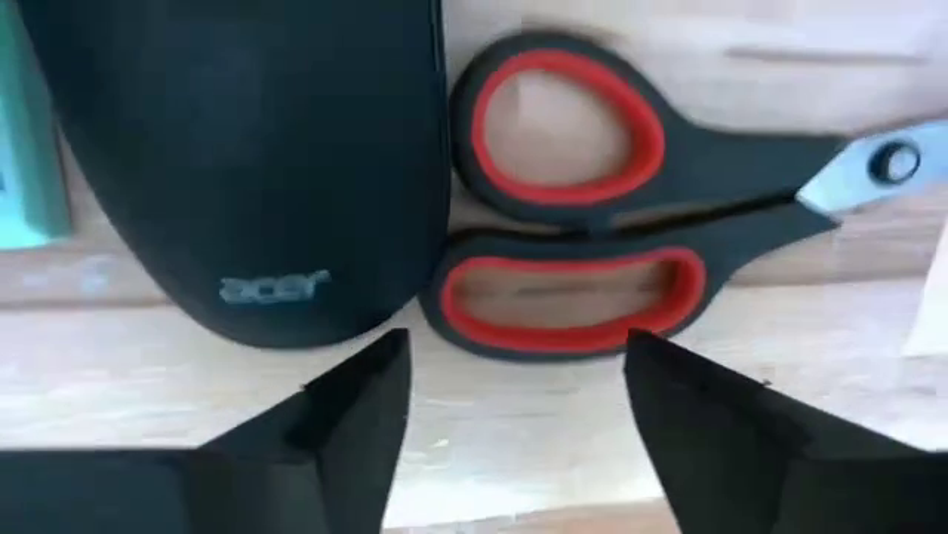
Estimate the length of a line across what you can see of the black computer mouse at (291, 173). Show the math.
True size ≈ 6.5 cm
Endpoints: (85, 173), (449, 173)
Size in pixels = 449 − 85 = 364 px
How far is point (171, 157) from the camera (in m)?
0.08
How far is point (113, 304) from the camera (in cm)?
11.7
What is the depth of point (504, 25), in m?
0.11
